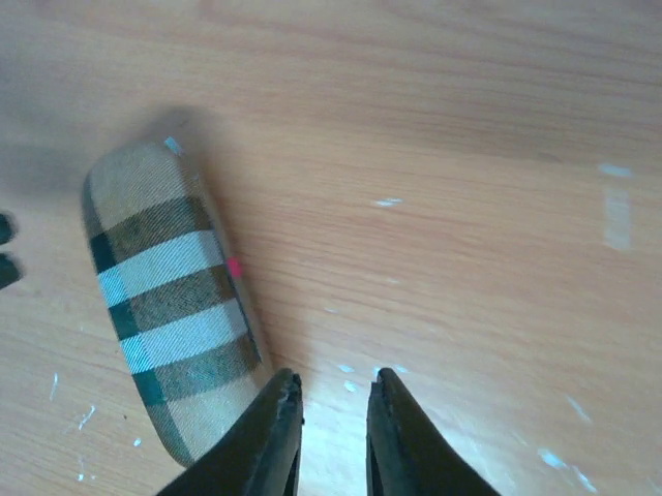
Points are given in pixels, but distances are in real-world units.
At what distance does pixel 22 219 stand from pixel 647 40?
1.074 feet

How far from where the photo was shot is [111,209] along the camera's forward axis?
18.2cm

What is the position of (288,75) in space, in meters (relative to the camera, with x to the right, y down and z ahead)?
(-0.020, -0.081, 0.191)

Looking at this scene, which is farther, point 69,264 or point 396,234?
point 69,264

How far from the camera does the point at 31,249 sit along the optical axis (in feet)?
0.803

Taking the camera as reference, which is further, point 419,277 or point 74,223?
point 74,223

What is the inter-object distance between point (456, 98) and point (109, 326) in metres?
0.222

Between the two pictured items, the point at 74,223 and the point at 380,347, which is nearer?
the point at 380,347

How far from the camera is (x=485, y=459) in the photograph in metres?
0.182

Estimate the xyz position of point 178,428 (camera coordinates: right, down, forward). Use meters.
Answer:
(-0.068, 0.081, 0.179)

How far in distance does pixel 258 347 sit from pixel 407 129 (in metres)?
0.119

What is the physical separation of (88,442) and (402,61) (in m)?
0.280

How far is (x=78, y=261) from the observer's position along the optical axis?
0.774 feet

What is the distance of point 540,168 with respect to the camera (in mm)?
165

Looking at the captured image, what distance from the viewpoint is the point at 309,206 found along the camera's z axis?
0.636 feet

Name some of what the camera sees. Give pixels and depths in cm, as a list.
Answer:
- sunglasses [174,295]: 17.3 cm

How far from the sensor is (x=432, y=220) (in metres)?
0.179

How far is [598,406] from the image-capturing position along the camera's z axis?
0.167 metres
